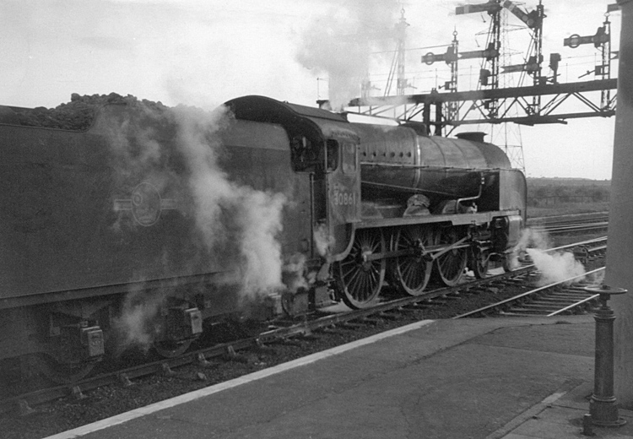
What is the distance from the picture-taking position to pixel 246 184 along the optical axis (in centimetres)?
720

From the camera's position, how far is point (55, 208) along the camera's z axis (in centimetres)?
514

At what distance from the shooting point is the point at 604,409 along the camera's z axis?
4109mm

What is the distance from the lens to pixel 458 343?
678cm

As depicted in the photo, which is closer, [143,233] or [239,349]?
[143,233]

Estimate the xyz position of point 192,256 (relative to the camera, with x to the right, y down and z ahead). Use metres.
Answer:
(-1.25, 0.37, 6.53)

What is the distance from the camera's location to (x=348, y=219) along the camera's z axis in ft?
29.8

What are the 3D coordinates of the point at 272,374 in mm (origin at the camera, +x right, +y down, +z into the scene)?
(-381, 1331, 5531)

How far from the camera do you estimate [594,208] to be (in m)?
46.1

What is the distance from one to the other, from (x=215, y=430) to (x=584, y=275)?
11260 mm

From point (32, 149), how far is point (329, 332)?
4.48 metres

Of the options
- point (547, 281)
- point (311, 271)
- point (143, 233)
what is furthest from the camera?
point (547, 281)

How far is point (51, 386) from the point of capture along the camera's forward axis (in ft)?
18.7

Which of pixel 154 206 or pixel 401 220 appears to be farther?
pixel 401 220

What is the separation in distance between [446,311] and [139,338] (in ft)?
17.5

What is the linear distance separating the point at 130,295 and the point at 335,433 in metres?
2.69

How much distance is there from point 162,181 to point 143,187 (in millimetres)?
249

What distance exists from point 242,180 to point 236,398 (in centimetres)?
286

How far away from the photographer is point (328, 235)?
8.66 meters

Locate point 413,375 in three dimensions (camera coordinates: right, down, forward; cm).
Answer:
(84, 134, 555)

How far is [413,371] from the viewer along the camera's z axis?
18.6ft

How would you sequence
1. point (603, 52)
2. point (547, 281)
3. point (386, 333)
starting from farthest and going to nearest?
point (603, 52) > point (547, 281) > point (386, 333)

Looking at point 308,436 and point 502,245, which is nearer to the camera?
point 308,436
